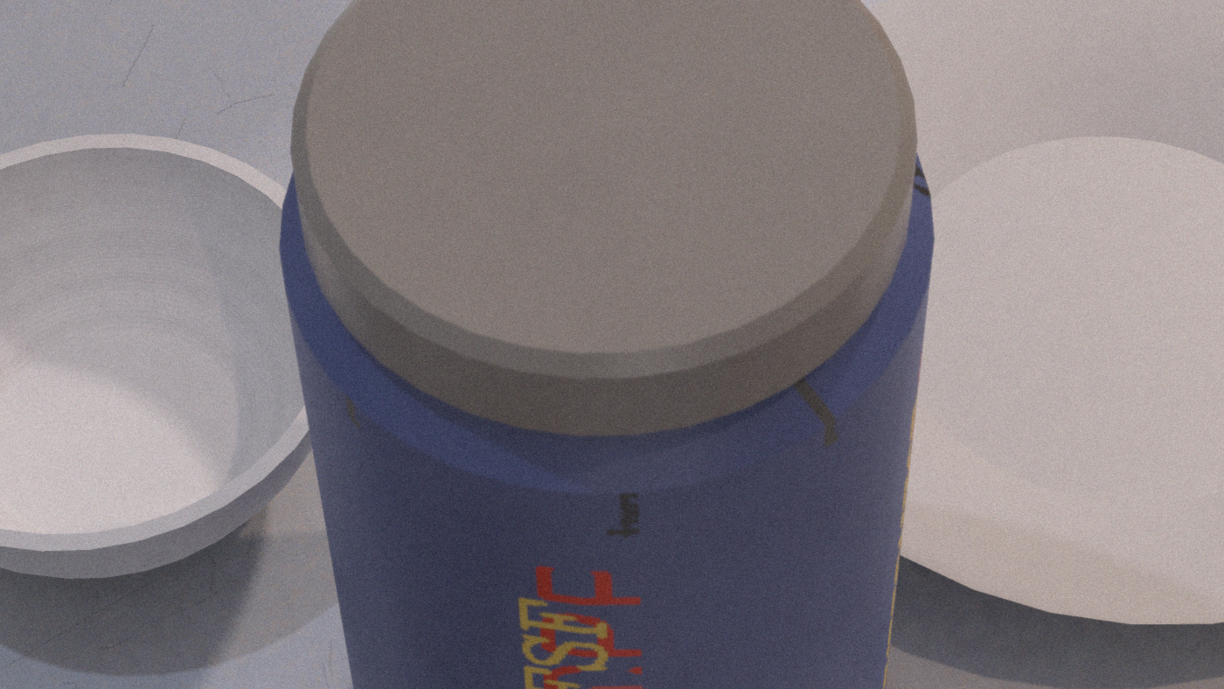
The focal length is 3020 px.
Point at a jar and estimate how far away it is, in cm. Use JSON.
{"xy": [609, 338], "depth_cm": 33.3}
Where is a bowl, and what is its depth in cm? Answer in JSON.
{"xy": [139, 353], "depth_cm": 51.0}
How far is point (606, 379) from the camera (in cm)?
33.2
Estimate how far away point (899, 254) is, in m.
0.35
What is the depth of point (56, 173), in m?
0.50
